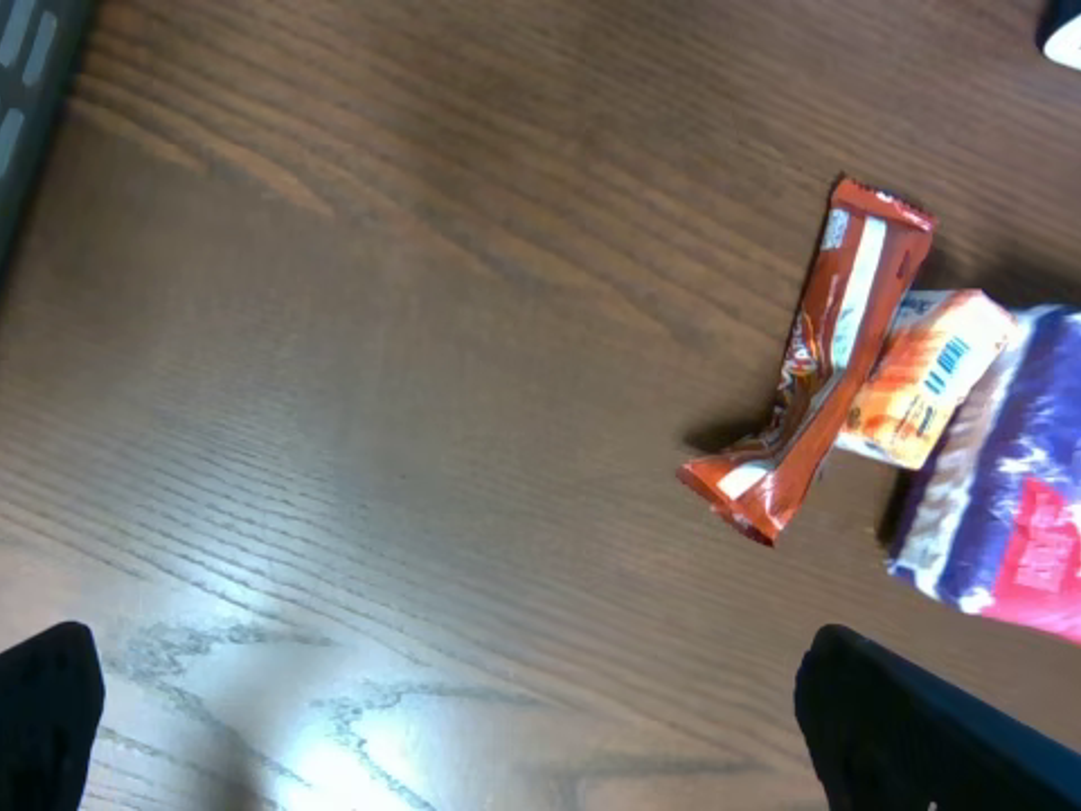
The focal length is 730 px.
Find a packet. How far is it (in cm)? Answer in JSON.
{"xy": [753, 480], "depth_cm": 31.5}
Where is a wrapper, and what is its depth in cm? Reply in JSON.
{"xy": [1030, 541], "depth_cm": 29.8}
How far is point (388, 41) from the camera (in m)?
0.32
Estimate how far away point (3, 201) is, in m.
0.30
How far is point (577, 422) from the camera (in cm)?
34.3
